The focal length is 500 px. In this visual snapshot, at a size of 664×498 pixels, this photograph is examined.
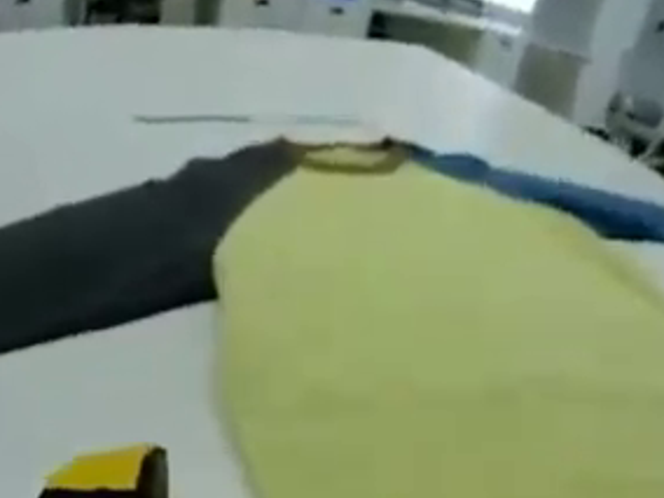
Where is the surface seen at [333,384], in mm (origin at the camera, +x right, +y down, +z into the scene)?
(-1, 65, 234)

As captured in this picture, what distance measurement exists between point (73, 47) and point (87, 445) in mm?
793

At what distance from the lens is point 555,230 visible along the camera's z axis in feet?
1.350

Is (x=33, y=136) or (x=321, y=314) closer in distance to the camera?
(x=321, y=314)

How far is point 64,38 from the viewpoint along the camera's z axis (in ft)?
2.633

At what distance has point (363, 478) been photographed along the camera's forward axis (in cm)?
18.9

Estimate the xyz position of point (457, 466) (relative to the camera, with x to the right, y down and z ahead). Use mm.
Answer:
(52, 96, 198)

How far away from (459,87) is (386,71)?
14.0cm

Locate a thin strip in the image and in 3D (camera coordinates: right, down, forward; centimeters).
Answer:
(220, 120), at (-12.5, -13.9, 52.4)

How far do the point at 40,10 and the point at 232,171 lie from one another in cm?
222.7

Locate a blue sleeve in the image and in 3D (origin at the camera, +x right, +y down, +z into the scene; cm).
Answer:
(599, 202), at (28.6, -5.1, 47.7)

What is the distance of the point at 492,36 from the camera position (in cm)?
275.6

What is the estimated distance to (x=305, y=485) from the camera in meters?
0.184

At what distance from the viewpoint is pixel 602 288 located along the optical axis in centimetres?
34.1

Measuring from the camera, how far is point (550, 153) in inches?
24.52

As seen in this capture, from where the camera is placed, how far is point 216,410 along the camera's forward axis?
8.41 inches

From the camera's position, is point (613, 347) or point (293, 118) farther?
point (293, 118)

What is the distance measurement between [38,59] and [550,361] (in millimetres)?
818
